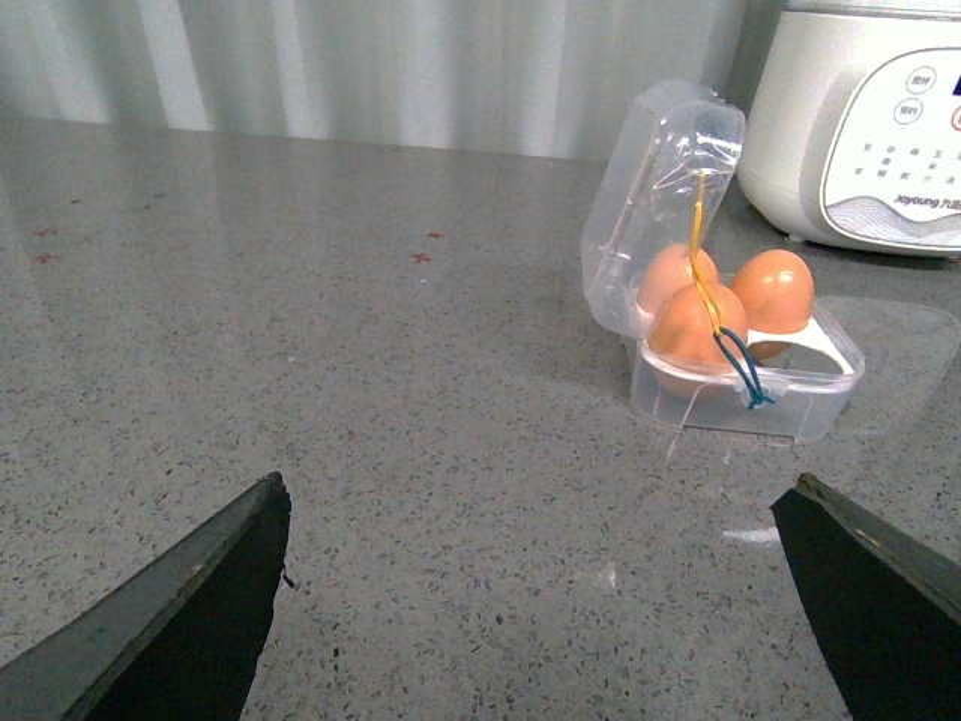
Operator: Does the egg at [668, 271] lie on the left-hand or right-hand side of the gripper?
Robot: Right
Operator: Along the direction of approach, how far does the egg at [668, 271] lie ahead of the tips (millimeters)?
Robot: 185mm
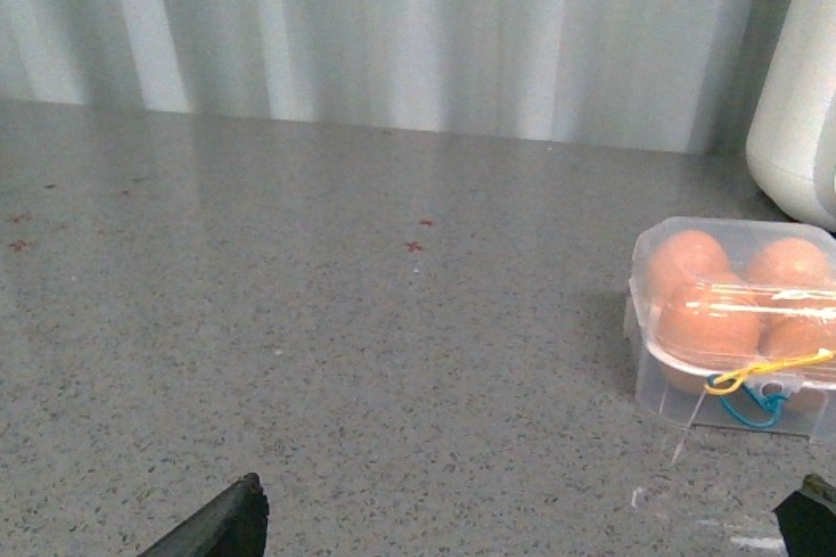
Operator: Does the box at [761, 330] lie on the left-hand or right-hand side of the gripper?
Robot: Right
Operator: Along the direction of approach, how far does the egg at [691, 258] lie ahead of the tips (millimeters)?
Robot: 200mm
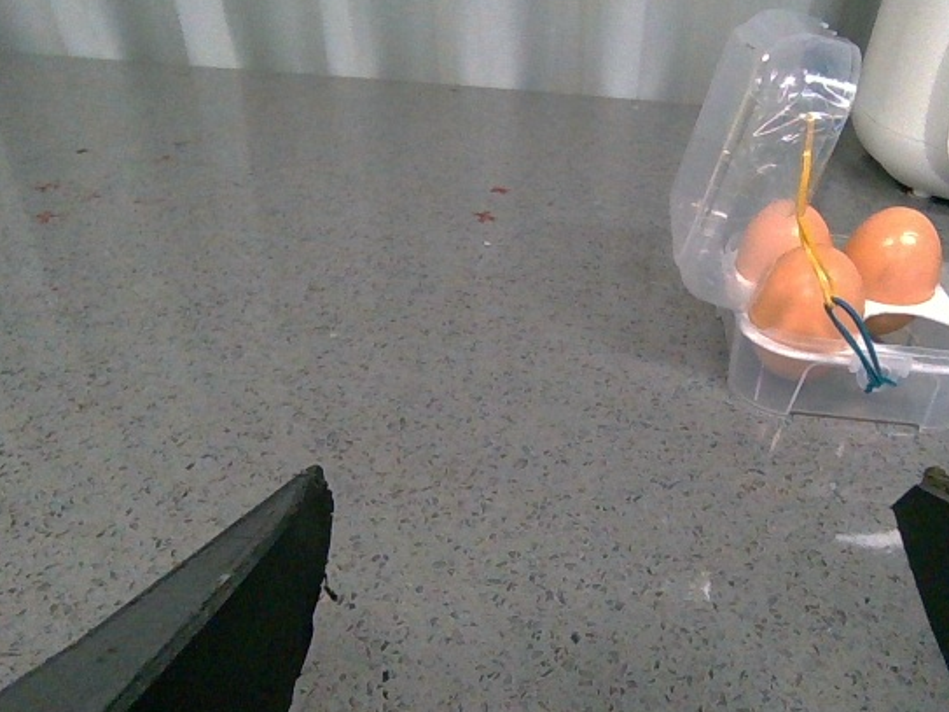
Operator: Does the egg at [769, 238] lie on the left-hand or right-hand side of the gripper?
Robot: Right
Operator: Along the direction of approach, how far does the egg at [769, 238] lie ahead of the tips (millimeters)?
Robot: 191mm
